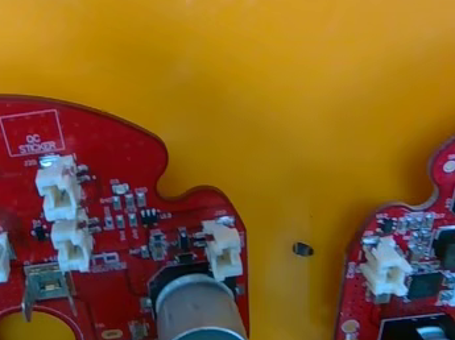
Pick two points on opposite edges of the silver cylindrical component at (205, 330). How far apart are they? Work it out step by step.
Real size ≈ 1.5 cm
Edges: (159, 336), (243, 326)
Size in pixels = √((243 - 159)² + (336 - 326)²) = 85 px
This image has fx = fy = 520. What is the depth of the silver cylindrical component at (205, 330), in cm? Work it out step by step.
Depth = focal length × real size / size in pixels = 520 × 1.5 / 85 = 9.2 cm
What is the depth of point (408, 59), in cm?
9.9
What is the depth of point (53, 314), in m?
0.107
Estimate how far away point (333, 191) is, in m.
0.108
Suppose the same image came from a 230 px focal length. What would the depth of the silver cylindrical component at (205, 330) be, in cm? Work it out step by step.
Depth = focal length × real size / size in pixels = 230 × 1.5 / 85 = 4.1 cm
